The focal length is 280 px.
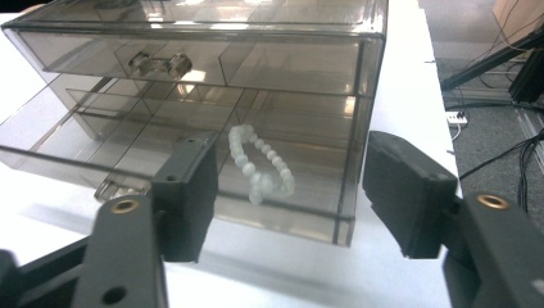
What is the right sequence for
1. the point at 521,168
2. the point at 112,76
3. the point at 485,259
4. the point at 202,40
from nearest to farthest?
the point at 485,259 → the point at 202,40 → the point at 112,76 → the point at 521,168

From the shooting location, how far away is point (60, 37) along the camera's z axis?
0.567 ft

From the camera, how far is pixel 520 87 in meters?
1.170

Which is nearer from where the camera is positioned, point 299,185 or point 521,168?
point 299,185

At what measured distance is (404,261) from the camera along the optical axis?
0.527ft

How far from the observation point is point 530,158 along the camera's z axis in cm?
101.1

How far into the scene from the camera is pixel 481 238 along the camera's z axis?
0.058m

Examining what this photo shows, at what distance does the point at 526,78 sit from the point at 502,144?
32.2cm

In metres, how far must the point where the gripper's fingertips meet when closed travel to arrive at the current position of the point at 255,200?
0.025

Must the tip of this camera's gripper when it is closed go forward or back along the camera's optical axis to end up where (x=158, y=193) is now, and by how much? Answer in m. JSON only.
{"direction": "back", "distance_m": 0.037}

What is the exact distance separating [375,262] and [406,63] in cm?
21.6

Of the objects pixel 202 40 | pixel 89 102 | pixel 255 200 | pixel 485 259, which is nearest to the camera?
pixel 485 259

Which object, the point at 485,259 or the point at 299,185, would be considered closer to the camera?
the point at 485,259

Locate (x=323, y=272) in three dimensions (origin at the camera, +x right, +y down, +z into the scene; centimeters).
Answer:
(3.0, 6.9, 16.1)

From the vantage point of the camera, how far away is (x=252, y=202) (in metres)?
0.124

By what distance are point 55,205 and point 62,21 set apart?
0.132 meters

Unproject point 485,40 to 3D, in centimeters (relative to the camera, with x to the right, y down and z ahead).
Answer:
(119.1, -63.1, 154.0)

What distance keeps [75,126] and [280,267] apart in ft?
0.664

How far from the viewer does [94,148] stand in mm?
242

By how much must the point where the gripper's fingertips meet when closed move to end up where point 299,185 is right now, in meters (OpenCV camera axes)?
(0.011, 0.016, 0.084)

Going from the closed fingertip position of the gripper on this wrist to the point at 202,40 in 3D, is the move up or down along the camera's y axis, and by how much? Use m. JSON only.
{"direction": "up", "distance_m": 0.066}

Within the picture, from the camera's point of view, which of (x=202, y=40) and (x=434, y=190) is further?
(x=202, y=40)

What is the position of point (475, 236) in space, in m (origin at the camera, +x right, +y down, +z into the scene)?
(0.044, 0.018, 0.060)

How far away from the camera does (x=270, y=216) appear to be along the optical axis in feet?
0.425

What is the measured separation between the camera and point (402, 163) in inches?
3.20

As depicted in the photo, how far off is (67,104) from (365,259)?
24.5cm

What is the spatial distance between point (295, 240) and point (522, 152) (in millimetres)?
1259
